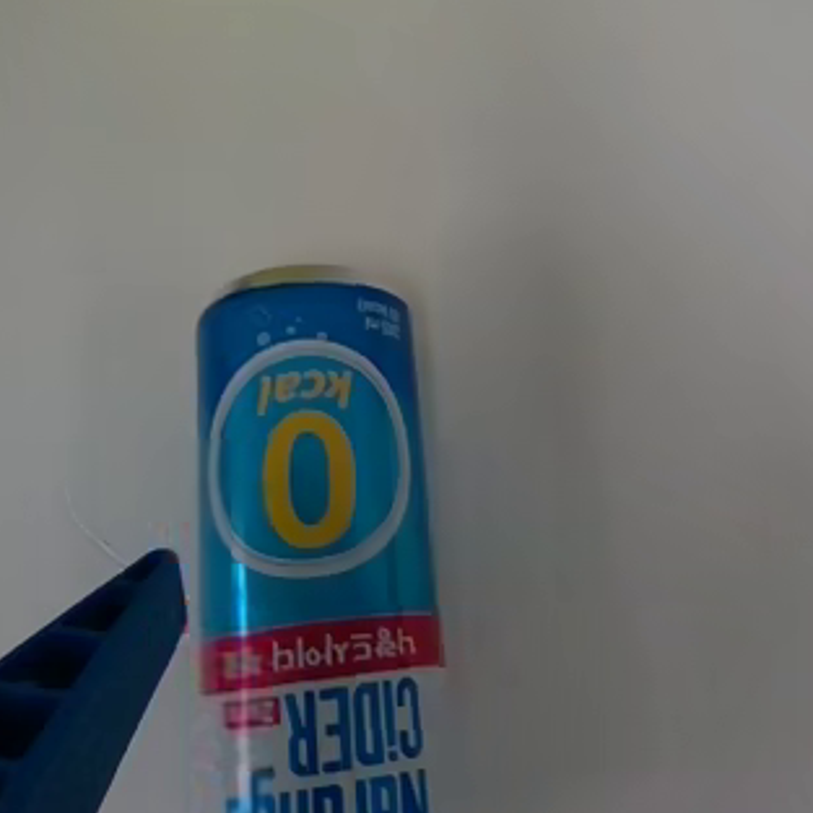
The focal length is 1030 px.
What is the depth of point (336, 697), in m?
0.205
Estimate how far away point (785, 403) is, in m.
0.276
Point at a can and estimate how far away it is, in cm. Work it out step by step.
Pixel: (323, 679)
Endpoints: (201, 600), (435, 586)
Size in the image = √((435 - 201)² + (600 - 586)²) = 234 px
True size ≈ 5.0 cm
Depth = focal length × true size / size in the image = 1030 × 5.0 / 234 = 22.0 cm
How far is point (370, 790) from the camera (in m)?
0.201
